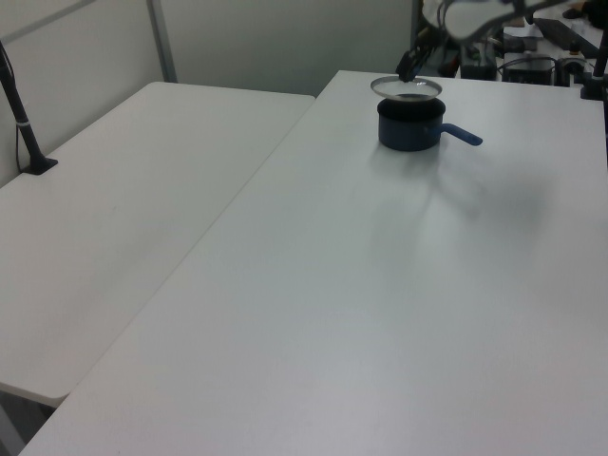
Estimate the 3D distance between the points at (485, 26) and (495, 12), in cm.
3.1
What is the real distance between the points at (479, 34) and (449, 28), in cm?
5.7
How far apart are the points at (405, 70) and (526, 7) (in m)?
0.359
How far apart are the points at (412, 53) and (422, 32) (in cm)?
4.7
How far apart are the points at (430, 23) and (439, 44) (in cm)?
4.9
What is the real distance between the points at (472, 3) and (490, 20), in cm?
4.5
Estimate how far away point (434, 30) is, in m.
1.238
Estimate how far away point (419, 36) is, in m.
1.270
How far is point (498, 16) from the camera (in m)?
1.033
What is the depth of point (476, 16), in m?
1.052
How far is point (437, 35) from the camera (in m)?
1.247
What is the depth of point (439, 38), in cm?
125.4
